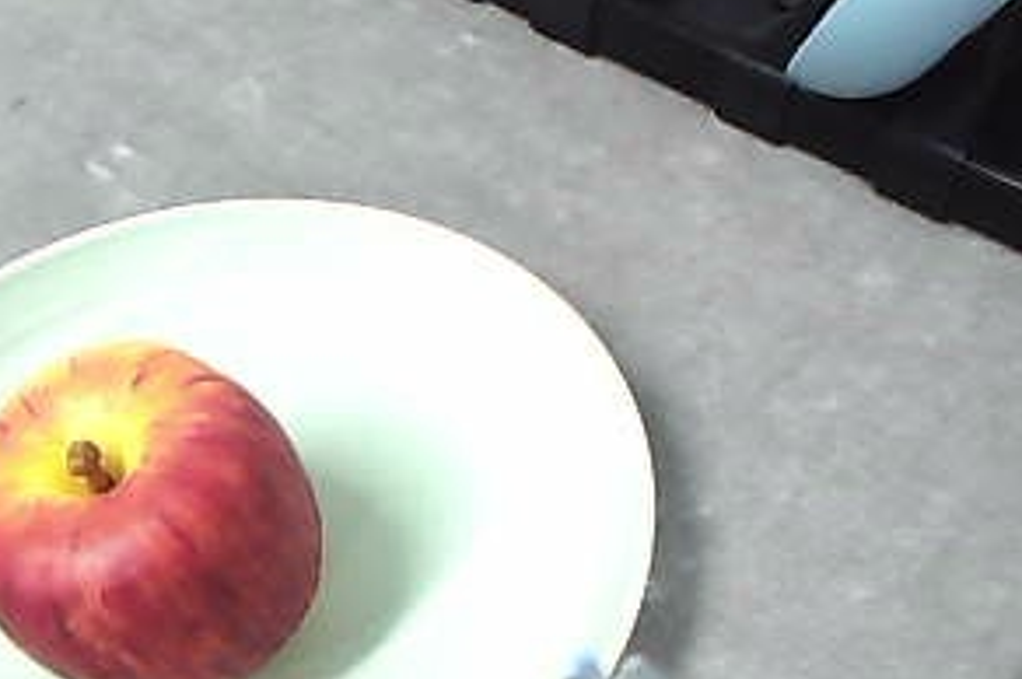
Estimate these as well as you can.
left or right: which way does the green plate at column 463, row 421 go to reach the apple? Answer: left
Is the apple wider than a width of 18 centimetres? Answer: no
